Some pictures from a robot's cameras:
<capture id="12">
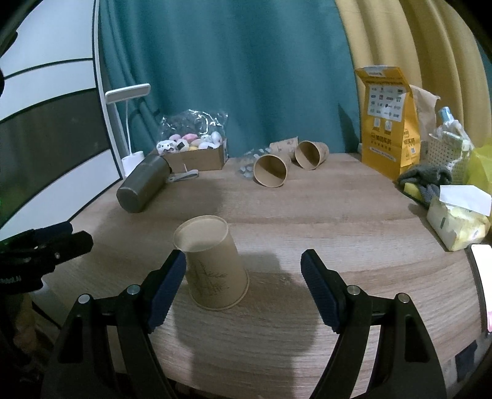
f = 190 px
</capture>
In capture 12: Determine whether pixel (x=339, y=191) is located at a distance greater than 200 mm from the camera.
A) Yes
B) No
A)
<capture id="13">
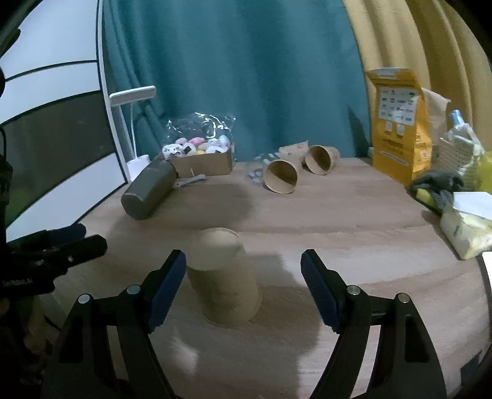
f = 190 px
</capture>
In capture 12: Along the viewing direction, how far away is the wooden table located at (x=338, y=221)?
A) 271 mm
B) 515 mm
A)
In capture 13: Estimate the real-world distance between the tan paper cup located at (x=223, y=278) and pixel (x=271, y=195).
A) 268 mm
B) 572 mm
A)
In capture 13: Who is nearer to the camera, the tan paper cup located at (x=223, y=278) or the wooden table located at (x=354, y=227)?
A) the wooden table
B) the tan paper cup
B)
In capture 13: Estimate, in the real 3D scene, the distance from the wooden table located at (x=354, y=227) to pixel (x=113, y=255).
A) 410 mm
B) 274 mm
A)
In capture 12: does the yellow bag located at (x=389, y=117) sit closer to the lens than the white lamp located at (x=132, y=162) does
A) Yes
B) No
A)
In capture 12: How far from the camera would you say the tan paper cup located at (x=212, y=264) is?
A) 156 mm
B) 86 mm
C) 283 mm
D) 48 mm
A)
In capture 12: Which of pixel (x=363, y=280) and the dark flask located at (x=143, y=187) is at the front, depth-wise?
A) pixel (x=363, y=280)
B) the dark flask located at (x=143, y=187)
A)
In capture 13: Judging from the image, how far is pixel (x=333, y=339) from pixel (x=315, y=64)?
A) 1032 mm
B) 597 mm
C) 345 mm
B)
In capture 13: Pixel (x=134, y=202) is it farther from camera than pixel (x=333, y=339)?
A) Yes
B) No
A)
